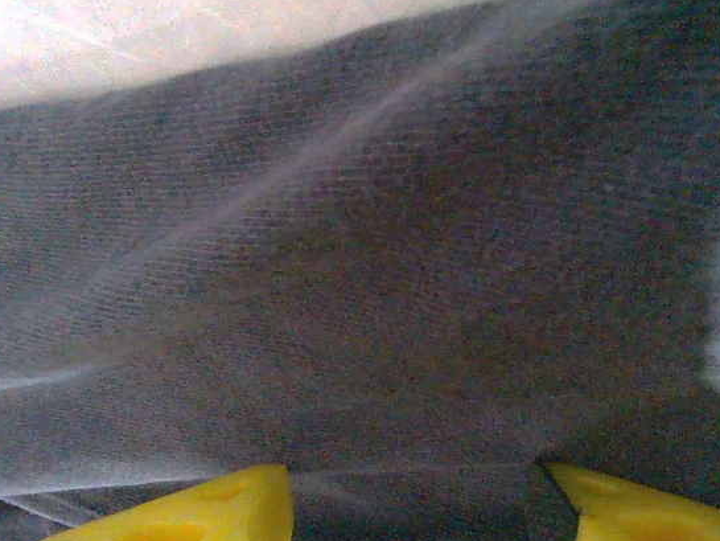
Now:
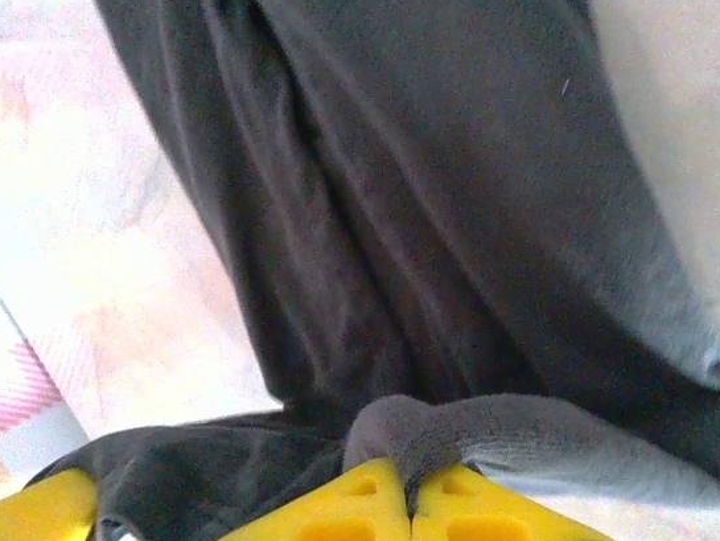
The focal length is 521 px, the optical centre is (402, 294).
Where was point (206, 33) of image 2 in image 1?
out of view
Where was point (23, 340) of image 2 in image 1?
out of view
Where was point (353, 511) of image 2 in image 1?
on the gripper
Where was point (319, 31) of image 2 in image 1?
out of view
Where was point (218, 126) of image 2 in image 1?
out of view
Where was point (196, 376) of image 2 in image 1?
out of view
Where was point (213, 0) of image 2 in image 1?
out of view
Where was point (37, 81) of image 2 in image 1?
out of view
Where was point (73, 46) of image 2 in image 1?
out of view
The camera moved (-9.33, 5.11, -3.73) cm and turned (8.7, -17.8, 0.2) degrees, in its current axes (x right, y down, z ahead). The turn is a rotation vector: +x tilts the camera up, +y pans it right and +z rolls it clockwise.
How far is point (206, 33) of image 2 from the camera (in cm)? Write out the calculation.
In image 1: out of view, so can't triangulate
Depth by eye ~ 21.6 cm
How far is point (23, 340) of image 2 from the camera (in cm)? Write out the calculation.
In image 1: out of view, so can't triangulate
Depth by eye ~ 63.6 cm
